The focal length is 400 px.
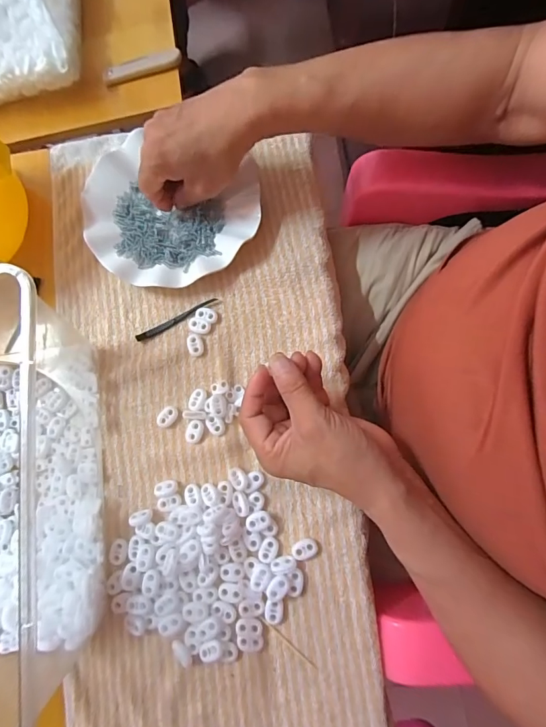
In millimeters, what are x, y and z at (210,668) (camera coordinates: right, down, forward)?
(-54, 260, 343)

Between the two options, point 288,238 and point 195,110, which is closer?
point 195,110

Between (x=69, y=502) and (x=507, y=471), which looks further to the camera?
(x=69, y=502)

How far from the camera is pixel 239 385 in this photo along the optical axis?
1.266 ft

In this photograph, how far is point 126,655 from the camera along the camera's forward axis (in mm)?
354

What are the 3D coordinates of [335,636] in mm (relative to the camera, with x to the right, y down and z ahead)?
(51, 229, 342)

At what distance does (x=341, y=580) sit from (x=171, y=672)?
0.165 metres

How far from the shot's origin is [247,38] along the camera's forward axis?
1.122 m

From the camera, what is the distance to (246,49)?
1134 millimetres

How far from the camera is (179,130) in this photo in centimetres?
33.4

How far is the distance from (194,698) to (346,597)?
0.505ft

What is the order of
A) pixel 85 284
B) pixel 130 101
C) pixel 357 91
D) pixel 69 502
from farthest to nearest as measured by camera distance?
pixel 130 101, pixel 85 284, pixel 69 502, pixel 357 91

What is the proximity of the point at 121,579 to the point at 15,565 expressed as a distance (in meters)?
0.097

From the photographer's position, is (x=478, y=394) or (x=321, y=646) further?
(x=321, y=646)

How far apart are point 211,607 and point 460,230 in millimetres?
453

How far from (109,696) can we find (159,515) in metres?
0.155

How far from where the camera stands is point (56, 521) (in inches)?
14.29

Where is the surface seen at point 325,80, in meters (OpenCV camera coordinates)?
(0.042, -0.229, 0.326)

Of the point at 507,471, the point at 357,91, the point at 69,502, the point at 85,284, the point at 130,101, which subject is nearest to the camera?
the point at 507,471

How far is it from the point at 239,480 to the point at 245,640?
0.130 m

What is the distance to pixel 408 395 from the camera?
329 mm

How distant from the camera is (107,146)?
452 millimetres

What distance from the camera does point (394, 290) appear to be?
0.444 meters
